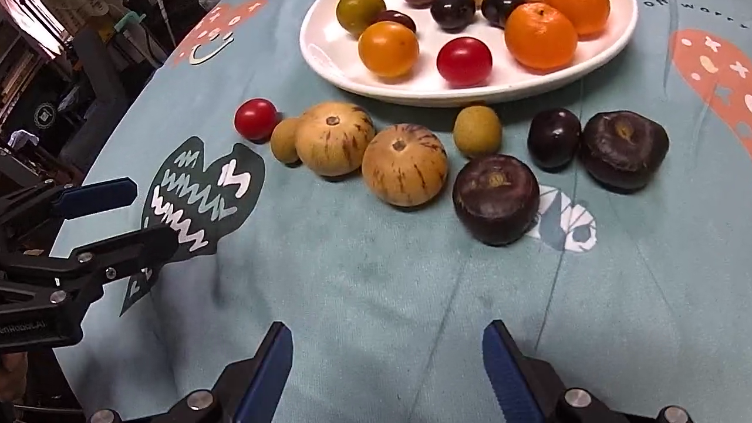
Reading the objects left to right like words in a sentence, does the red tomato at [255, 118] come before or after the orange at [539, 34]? before
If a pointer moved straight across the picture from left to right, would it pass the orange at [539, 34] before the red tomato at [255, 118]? no
